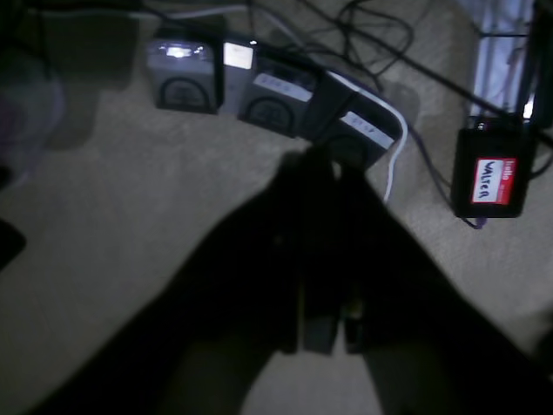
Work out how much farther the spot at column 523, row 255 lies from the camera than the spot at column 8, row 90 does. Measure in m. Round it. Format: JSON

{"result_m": 0.13}

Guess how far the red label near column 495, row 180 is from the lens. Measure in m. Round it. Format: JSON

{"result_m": 0.64}

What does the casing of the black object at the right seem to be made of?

It seems to be made of hard black plastic.

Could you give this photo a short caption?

Small dark devices and tangled cables lie on a dim grey surface, with a dark gripper in the foreground.

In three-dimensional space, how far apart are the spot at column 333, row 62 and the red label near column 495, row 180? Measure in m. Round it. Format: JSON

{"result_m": 0.28}

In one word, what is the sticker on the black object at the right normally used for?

Identification

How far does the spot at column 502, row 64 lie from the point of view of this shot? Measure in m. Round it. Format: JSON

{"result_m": 0.56}

